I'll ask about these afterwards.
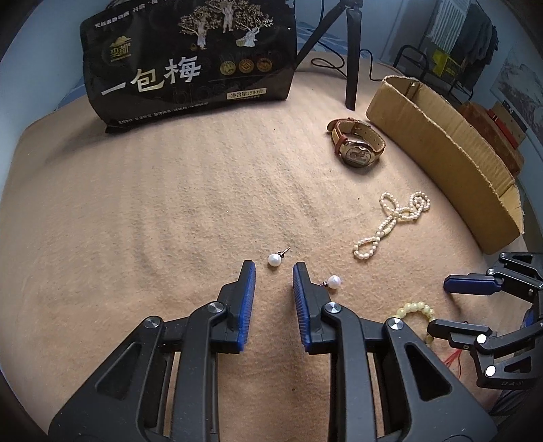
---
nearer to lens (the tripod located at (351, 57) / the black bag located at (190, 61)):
The black bag
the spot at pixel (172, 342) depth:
6.0 cm
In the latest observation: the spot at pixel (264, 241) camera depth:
14.0 cm
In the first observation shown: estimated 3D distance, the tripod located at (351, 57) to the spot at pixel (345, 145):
16.1 cm
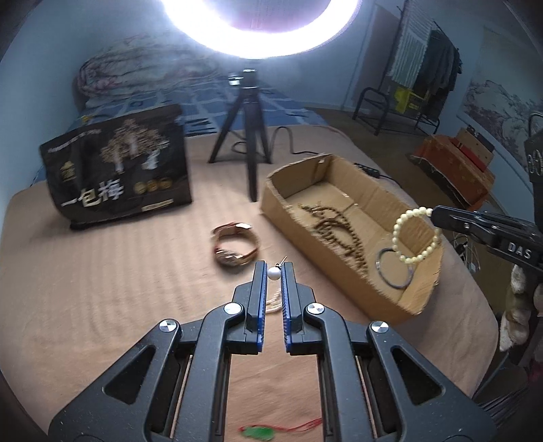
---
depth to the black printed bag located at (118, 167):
22.3 cm
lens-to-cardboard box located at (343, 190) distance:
37.1 cm
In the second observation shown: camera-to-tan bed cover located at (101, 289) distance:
18.5 cm
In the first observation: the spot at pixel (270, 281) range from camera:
12.7 cm
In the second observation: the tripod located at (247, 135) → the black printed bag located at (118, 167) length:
19.4 cm
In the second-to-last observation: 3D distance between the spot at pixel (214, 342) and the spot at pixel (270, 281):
6.7 cm
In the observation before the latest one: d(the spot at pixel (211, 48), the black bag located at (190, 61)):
2.5 cm
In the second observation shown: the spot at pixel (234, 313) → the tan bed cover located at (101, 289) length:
23.5 cm
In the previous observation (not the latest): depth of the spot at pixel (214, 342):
6.3 cm
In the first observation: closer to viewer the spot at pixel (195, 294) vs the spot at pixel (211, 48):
The spot at pixel (195, 294)
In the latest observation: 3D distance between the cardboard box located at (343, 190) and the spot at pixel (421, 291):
22.8 cm
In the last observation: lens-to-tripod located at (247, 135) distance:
29.7 cm
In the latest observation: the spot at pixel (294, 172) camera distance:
31.7 cm
